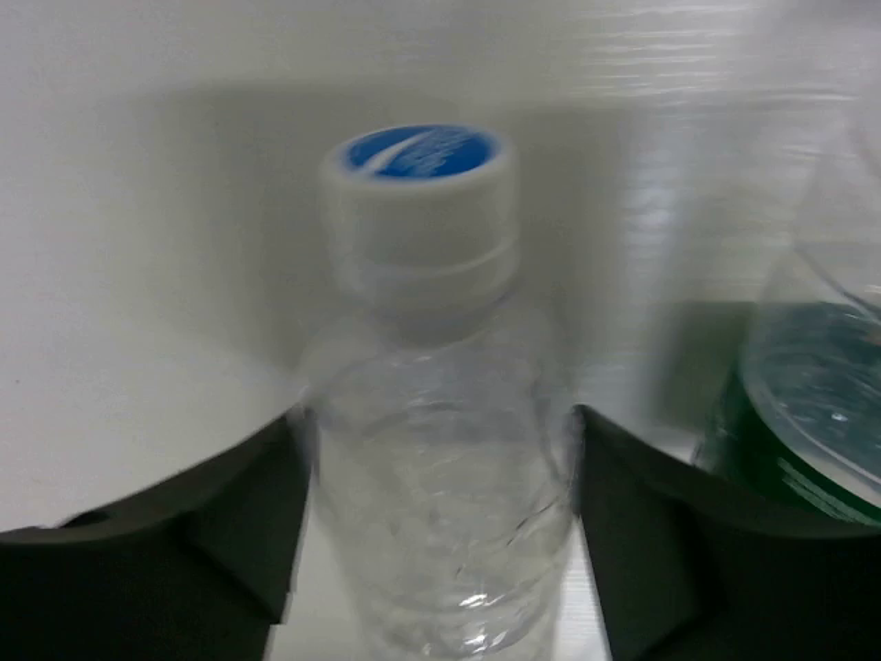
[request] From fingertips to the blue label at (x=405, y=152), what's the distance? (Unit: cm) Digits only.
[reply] 7.1
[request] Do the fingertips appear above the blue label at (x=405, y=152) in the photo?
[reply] no
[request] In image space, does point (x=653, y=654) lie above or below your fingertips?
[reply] below
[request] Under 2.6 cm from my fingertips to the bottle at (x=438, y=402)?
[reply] yes
